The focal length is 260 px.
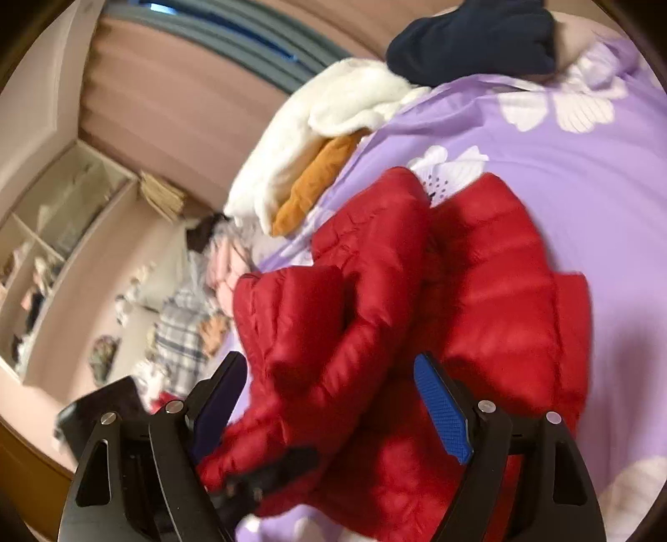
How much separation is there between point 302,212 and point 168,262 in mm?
1272

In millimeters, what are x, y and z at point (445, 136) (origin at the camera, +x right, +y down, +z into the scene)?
(175, -233, 326)

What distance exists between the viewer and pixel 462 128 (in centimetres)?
30.0

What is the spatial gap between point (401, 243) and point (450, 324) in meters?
0.074

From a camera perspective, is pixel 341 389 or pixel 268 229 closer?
pixel 341 389

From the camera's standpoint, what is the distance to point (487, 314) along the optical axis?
6.21 inches

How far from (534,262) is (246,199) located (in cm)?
61.8

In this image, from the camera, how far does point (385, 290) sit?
0.479ft

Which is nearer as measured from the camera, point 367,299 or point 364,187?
point 367,299

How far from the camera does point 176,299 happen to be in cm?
117.0

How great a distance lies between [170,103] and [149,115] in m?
0.195

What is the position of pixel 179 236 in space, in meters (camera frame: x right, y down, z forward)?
(-1.042, -0.335, 1.499)

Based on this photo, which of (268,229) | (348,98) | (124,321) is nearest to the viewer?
(348,98)

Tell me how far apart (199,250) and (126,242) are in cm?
65.9

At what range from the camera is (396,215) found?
168mm

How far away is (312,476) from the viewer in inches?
4.48

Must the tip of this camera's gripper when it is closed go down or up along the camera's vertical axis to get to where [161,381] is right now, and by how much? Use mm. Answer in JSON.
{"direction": "down", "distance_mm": 367}

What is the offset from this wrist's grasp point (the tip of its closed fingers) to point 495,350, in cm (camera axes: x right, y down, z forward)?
(10.4, 0.5, 1.0)

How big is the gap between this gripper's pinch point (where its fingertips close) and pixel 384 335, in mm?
31

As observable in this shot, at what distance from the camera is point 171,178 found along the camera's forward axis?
141.8 cm

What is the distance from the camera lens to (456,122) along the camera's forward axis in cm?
29.4

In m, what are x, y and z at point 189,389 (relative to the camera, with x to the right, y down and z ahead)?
(-0.597, 0.428, 0.890)

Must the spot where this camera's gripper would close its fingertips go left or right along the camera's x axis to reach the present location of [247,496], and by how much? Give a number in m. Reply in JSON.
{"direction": "left", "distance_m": 0.043}

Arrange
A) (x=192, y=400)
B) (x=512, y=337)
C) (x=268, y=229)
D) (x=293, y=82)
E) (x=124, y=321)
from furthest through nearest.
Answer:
(x=124, y=321)
(x=293, y=82)
(x=268, y=229)
(x=512, y=337)
(x=192, y=400)

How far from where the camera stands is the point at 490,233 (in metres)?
0.182

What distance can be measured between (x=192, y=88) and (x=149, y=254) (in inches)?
44.61

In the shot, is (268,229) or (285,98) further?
(285,98)
